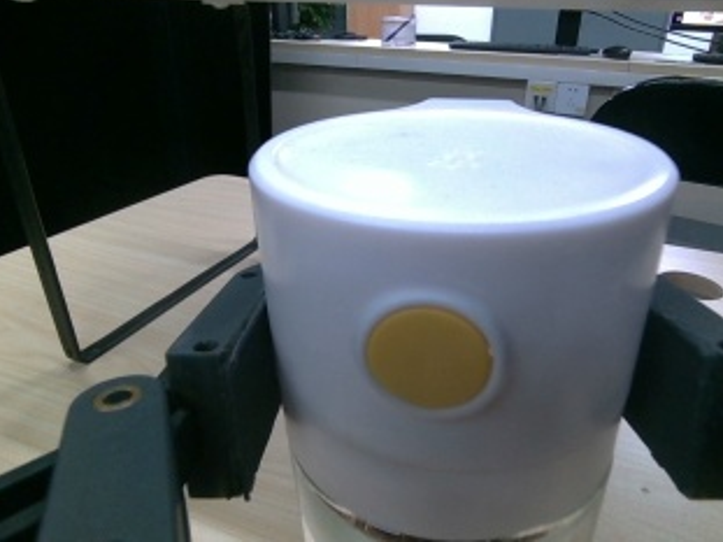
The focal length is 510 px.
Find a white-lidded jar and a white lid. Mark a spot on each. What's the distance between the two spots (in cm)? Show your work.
White-lidded jar: at (463, 215), depth ≈ 5.4 cm
White lid: at (442, 163), depth ≈ 6.8 cm
Offset in the image plane ≈ 0.8 cm
Depth offset = 6.8 - 5.4 = 1.4 cm
Straight-line distance = sqrt(offset in the image plane^2 + depth offset^2) = sqrt(0.8^2 + 1.4^2) = 1.6 cm
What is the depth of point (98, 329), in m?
0.336
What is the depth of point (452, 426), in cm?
6.3
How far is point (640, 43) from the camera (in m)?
1.655
